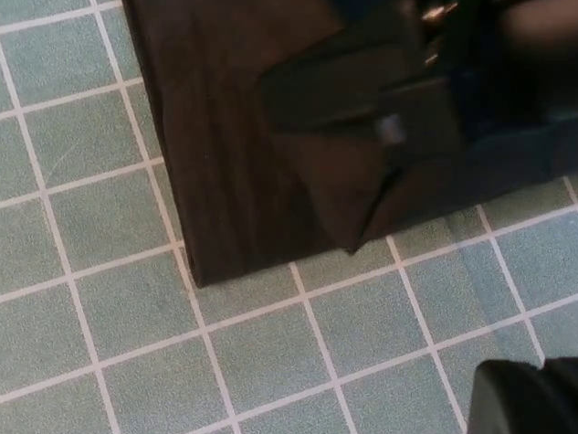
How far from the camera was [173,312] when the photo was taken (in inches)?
13.88

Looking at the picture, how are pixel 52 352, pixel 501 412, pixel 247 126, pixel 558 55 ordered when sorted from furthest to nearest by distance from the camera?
pixel 247 126 > pixel 52 352 > pixel 558 55 > pixel 501 412

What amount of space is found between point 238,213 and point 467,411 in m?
0.133

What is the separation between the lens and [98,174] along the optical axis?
36.0cm

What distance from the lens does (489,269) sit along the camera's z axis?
391mm

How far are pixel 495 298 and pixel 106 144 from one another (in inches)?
7.51

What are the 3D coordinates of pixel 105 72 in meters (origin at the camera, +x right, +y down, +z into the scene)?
(-0.084, -0.066, 0.372)

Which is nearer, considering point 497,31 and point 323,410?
point 497,31

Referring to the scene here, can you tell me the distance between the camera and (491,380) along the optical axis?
0.111m

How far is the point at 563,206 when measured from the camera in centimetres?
40.8

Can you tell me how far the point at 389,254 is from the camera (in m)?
0.382

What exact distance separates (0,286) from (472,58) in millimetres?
218

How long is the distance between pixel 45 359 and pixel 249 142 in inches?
5.11

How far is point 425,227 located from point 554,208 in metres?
0.066

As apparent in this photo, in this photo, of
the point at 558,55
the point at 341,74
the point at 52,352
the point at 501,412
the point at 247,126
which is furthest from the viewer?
the point at 247,126

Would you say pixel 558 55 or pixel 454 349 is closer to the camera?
pixel 558 55

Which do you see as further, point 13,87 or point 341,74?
point 13,87

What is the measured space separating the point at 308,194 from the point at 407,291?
65 mm

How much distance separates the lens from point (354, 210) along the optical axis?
0.355 meters

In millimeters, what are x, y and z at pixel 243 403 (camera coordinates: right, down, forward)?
(-19, 79, 350)

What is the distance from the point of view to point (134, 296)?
1.150 feet

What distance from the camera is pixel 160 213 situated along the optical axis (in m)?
0.362

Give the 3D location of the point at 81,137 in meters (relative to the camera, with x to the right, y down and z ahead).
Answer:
(-0.092, -0.036, 0.362)
